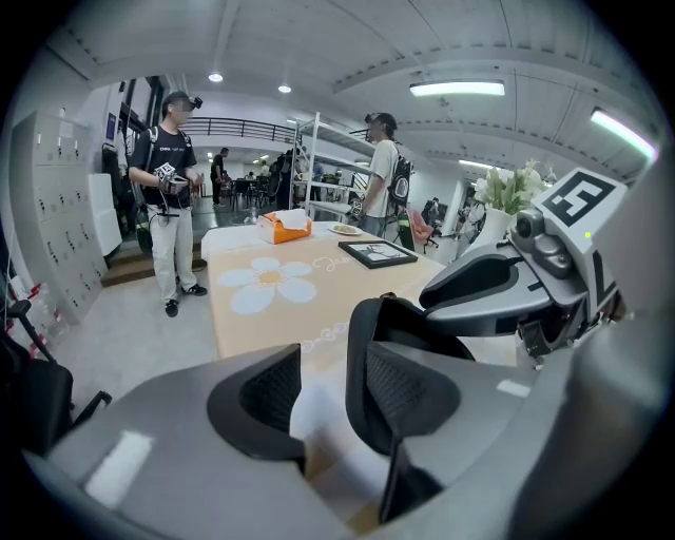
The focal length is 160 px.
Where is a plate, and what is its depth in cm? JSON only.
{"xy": [357, 231], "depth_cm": 65.8}
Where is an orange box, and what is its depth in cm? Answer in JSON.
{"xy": [270, 229], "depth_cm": 41.4}
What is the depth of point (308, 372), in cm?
14.4
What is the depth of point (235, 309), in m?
0.20
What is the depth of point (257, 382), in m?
0.06
